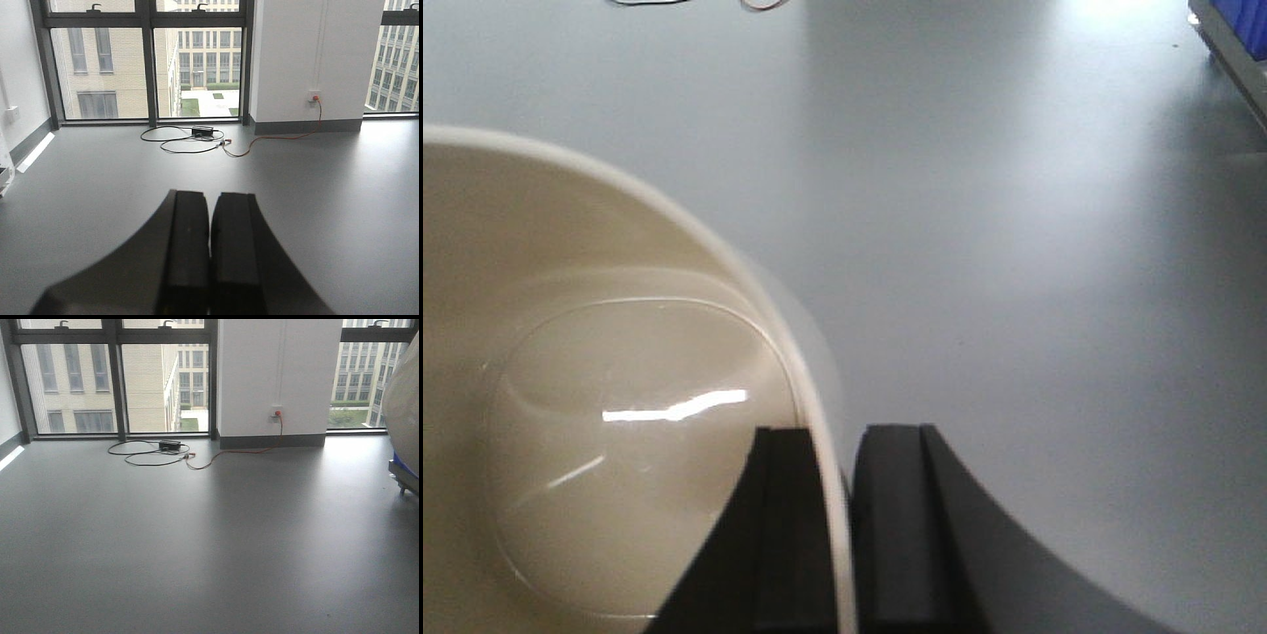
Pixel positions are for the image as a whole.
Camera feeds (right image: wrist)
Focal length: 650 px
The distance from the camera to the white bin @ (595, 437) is 6.7 inches.
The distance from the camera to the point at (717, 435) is 6.6 inches.
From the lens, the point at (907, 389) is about 47.6 inches away.
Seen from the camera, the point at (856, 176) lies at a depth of 61.8 inches.
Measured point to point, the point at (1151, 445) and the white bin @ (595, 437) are 44.5 inches apart.
